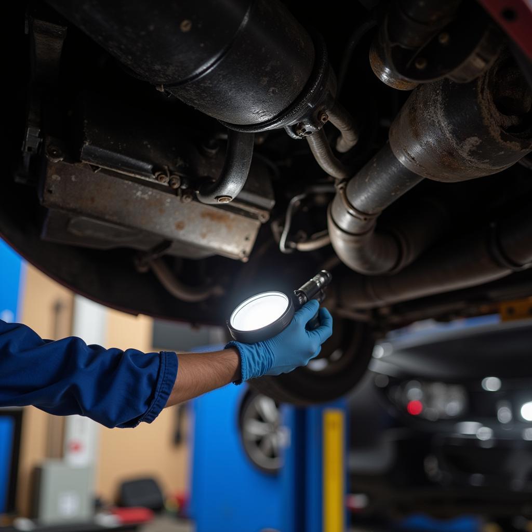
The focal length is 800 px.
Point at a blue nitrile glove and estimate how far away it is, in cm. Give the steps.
Position in the image: (286, 345)
Edge pixels: (237, 382), (332, 317)
Size in pixels = sqrt((332 - 237)^2 + (382 - 317)^2) = 115 px
True size: about 16.9 cm
Distance = focal length * true size / size in pixels = 800 * 16.9 / 115 = 117.6 cm
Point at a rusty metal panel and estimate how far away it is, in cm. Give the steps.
Position in the image: (148, 209)
Edge pixels: (46, 179), (253, 240)
Size in pixels = sqrt((253 - 46)^2 + (240 - 179)^2) = 216 px
True size: about 34.7 cm
Distance = focal length * true size / size in pixels = 800 * 34.7 / 216 = 128.5 cm
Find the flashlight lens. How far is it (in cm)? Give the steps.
Position in the image: (259, 311)
Edge pixels: (230, 324), (288, 297)
Size in pixels = sqrt((288 - 230)^2 + (324 - 297)^2) = 64 px
True size: about 9.4 cm
Distance = focal length * true size / size in pixels = 800 * 9.4 / 64 = 117.5 cm
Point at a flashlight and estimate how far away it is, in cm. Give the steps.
Position in the image: (275, 310)
Edge pixels: (230, 331), (331, 278)
Size in pixels = sqrt((331 - 230)^2 + (331 - 278)^2) = 114 px
True size: about 17.0 cm
Distance = focal length * true size / size in pixels = 800 * 17.0 / 114 = 119.3 cm
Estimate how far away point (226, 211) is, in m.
1.32
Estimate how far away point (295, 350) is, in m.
1.17
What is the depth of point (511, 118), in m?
1.04
